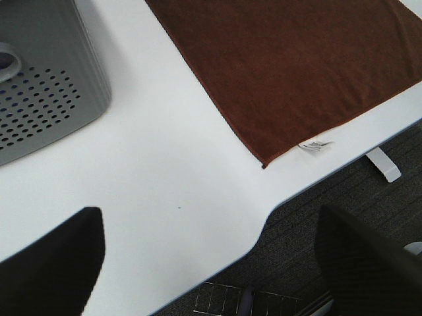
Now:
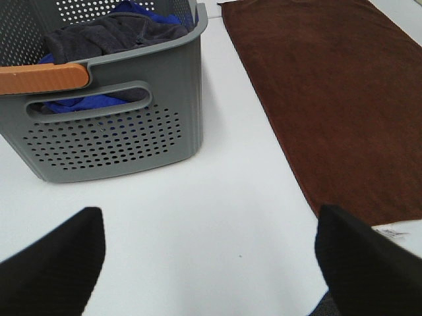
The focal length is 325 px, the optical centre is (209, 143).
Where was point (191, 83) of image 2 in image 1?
[69, 31]
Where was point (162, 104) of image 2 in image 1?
[40, 65]
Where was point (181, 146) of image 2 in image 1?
[85, 106]
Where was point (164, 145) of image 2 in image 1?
[63, 111]
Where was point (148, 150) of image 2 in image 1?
[44, 121]
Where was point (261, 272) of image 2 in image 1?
[203, 217]
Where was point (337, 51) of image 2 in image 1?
out of view
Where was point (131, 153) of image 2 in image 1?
[25, 130]
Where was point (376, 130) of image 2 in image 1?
[290, 41]
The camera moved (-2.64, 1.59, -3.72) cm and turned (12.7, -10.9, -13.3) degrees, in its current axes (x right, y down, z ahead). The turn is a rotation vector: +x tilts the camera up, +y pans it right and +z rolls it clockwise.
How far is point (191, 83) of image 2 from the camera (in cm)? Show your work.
Match in image 1: (69, 31)
Lens distortion: small
Corrected for the turn = (69, 31) rotated by (-12.7, 10.9, 13.3) degrees = (161, 91)
Shift in x = 161 - 191 = -30 px
Pixels from centre = 161 - 209 = -48 px
Depth = (focal length · move right - pixels from centre · move ahead) / shift = (325 · (-2.64) - (-48) · (-3.72)) / (-30) = (-858 - 178.56) / (-30) = -1036.56 / (-30) = 34.6 cm
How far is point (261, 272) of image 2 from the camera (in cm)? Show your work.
Match in image 1: (203, 217)
Lens distortion: small
Corrected for the turn = (203, 217) rotated by (-12.7, 10.9, 13.3) degrees = (240, 303)
Shift in y = 303 - 272 = 31 px
Pixels from centre = 303 - 143 = 160 px
Depth = (focal length · move down - pixels from centre · move ahead) / shift = (325 · 1.59 - 160 · (-3.72)) / 31 = (516.75 - (-595.2)) / 31 = 1111.95 / 31 = 35.9 cm
